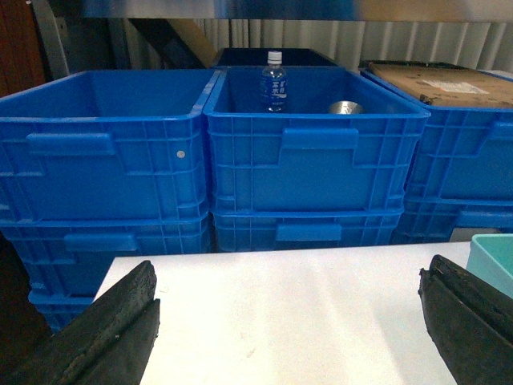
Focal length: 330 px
Measured at the fingertips, my distance to the blue box at pixel (305, 158) is 37.9 centimeters.
